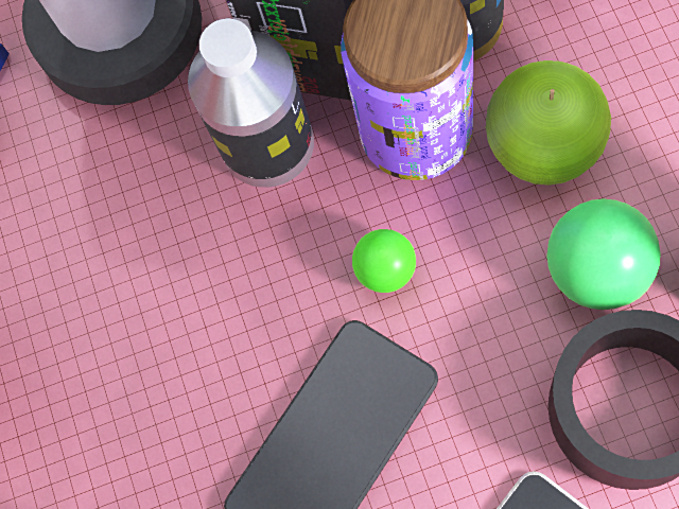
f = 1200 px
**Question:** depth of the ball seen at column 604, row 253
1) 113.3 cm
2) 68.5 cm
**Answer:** 2

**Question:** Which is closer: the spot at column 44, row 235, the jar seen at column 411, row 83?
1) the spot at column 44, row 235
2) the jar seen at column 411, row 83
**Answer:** 2

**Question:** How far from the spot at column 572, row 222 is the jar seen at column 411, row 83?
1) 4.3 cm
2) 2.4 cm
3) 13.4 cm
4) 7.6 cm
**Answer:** 3

